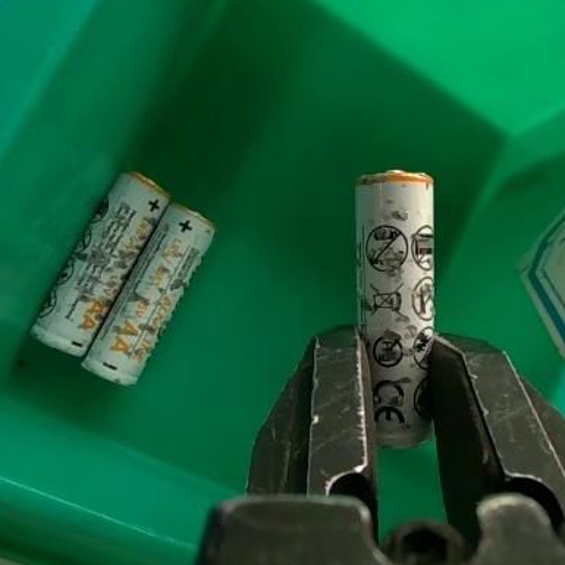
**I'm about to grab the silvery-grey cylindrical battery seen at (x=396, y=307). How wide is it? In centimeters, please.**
Approx. 1.3 cm

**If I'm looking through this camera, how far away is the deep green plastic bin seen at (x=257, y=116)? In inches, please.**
Approx. 7.0 in

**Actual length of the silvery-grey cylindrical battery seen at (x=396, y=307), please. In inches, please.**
Approx. 1.8 in

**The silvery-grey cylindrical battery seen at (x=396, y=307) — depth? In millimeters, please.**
Approx. 97 mm

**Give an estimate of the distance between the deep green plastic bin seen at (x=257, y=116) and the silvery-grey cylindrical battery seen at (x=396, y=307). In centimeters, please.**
Approx. 10.9 cm

